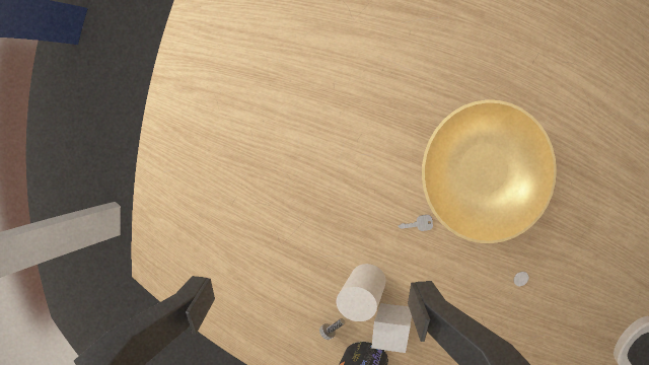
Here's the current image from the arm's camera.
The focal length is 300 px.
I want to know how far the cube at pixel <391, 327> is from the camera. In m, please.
about 0.317 meters

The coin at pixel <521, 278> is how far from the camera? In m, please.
about 0.294 meters

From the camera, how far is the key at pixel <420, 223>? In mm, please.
about 329 millimeters

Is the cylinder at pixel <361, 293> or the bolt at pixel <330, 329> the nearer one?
the cylinder

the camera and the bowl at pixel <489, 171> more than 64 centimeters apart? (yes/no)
no

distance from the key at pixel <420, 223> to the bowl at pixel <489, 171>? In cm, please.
about 9.9 centimeters

